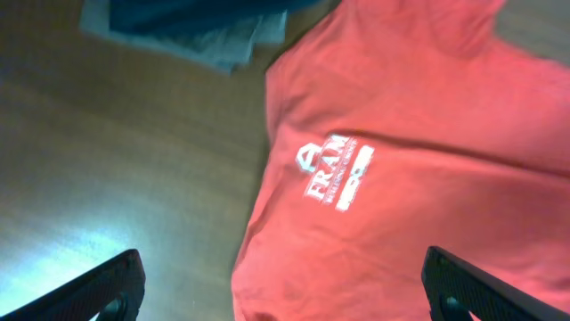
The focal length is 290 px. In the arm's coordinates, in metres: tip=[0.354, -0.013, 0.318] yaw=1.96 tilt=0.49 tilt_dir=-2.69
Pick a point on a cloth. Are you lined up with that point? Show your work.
Cloth: at (419, 111)
Going straight down, the gripper lands at: (290, 192)
Error right in the image ≈ 0.183 m
Error up in the image ≈ 0.117 m
Image right, in the arm's axes = (cos(yaw), sin(yaw)) = (cos(1.96), sin(1.96)) = (-0.379, 0.925)
Image up, in the arm's axes = (-sin(yaw), cos(yaw)) = (-0.925, -0.379)
Move = error right * image right + error up * image up = 0.183 * (-0.379, 0.925) + 0.117 * (-0.925, -0.379) = (-0.178, 0.125) m
New position = tip + move = (0.354, -0.013) + (-0.178, 0.125) = (0.176, 0.112) m
Distance to move = sqrt((-0.178)^2 + 0.125^2) = 0.218 m
Lined up (within 0.02 m)? 0.218 >= 0.02, so no
